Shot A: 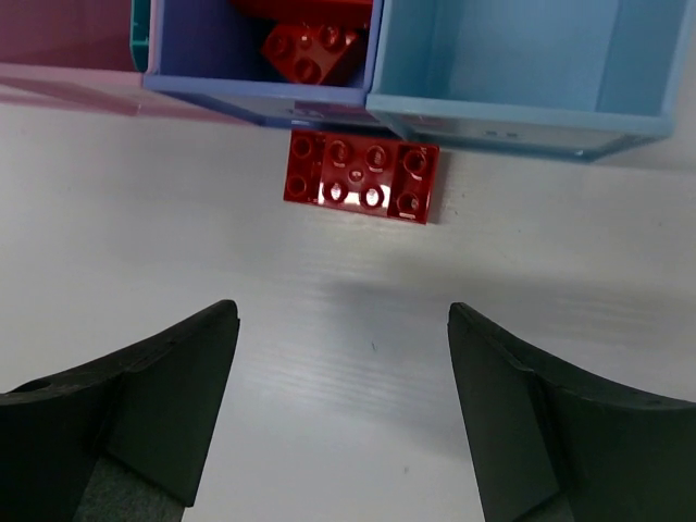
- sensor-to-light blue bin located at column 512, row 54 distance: 0.170 meters
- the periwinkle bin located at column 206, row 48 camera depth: 0.157 meters
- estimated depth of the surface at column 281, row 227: 0.208 meters
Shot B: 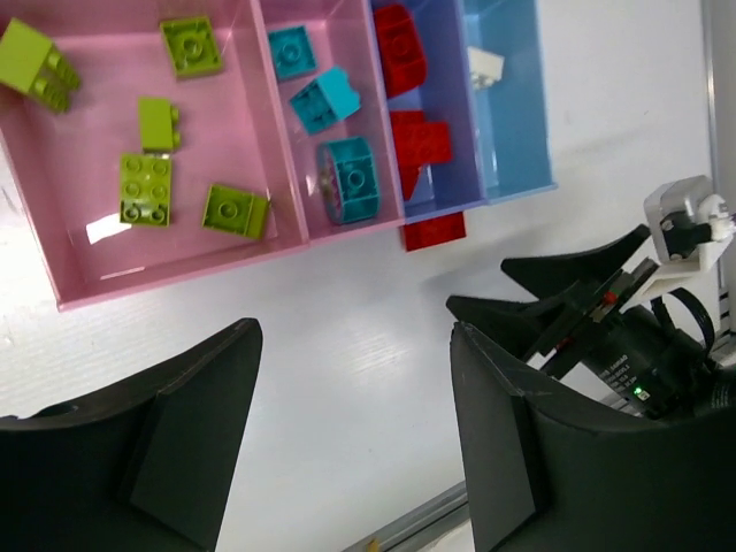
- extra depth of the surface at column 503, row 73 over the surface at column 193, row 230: 0.063 meters
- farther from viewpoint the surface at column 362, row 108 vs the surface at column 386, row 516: The surface at column 386, row 516
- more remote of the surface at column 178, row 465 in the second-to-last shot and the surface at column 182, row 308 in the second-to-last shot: The surface at column 182, row 308 in the second-to-last shot
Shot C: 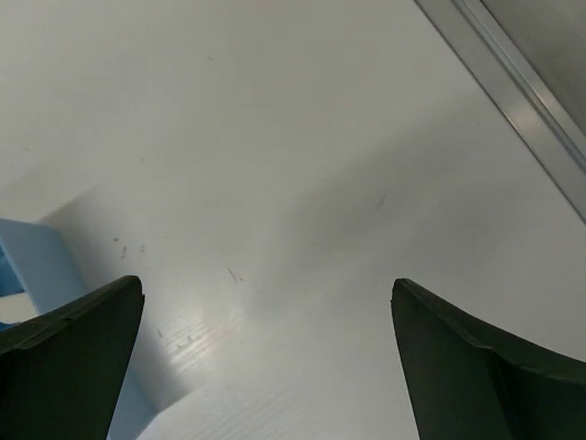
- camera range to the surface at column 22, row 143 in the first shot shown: 0.249 meters
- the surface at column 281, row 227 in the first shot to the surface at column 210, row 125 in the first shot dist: 0.064 meters
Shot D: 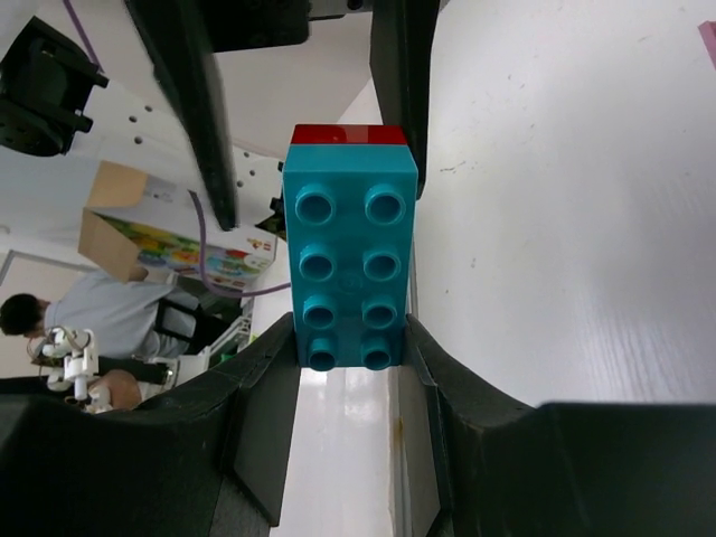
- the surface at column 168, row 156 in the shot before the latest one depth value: 0.333 meters
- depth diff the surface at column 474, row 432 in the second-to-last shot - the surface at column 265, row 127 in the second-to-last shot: -0.249 meters
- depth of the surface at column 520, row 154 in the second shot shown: 0.407 meters
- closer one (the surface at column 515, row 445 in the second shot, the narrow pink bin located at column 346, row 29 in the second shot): The surface at column 515, row 445 in the second shot
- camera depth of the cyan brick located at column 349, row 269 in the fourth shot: 0.114 meters
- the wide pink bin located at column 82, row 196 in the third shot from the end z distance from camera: 0.305 meters
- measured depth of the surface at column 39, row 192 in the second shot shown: 0.267 meters
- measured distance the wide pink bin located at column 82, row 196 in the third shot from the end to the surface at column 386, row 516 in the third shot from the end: 0.389 meters
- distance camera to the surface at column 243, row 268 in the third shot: 0.324 meters
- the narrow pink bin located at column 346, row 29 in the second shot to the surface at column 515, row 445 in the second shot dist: 0.329 meters
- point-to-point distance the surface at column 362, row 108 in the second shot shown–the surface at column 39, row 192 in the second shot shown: 0.218 meters
